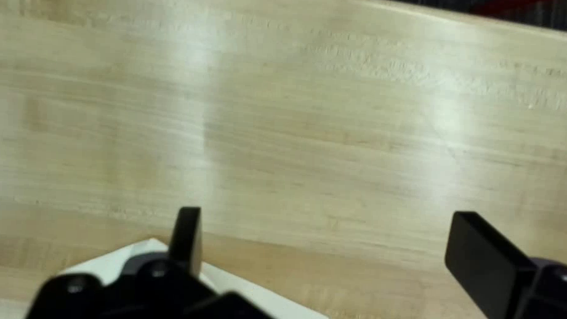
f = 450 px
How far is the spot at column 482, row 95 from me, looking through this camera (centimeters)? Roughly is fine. 33 cm
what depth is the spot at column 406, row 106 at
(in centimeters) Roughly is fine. 32 cm
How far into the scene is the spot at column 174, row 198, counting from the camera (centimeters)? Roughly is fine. 32 cm
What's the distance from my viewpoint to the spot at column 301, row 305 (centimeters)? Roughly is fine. 34 cm
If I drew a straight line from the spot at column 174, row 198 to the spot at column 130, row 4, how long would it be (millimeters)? 136 mm
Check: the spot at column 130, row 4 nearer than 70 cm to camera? yes
